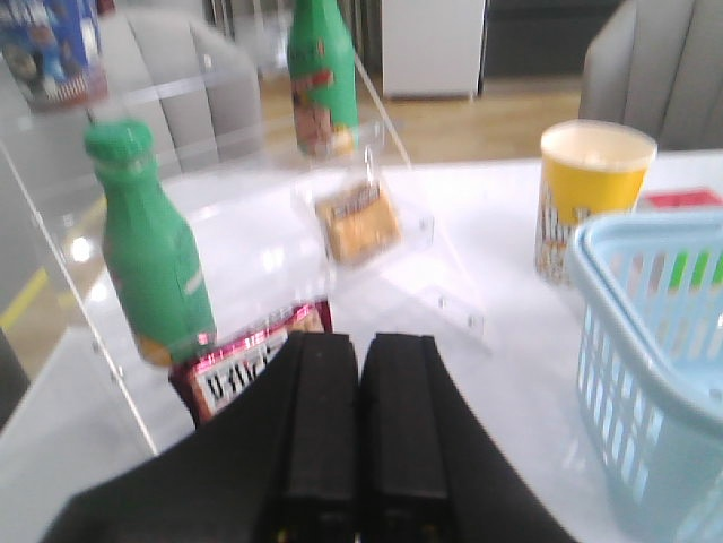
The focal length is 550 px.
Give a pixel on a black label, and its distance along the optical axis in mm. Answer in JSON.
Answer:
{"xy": [245, 359], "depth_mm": 445}

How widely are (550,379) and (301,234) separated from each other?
15.85 inches

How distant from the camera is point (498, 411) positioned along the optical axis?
1.770 ft

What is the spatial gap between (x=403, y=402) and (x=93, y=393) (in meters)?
0.58

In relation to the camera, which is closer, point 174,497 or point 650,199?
point 174,497

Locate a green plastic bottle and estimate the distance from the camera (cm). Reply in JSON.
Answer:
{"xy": [154, 243], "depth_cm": 40.1}

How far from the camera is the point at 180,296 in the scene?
16.96 inches

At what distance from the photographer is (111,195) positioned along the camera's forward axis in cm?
38.4

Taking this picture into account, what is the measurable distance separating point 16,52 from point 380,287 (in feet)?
1.47

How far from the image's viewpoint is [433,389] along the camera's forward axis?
95 millimetres

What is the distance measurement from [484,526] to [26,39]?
0.50m

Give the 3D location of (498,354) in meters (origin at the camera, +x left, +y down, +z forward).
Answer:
(-0.147, 0.117, 0.601)

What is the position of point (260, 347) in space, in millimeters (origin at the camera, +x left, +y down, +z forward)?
(83, 83, 452)

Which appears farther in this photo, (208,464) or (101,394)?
(101,394)

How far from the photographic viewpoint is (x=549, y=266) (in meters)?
0.69

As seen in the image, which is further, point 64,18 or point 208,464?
point 64,18

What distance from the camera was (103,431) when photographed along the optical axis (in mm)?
539

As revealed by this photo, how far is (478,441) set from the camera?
0.08 meters

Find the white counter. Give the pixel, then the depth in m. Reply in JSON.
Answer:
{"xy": [497, 373], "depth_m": 0.578}

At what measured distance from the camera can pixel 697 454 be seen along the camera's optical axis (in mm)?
341
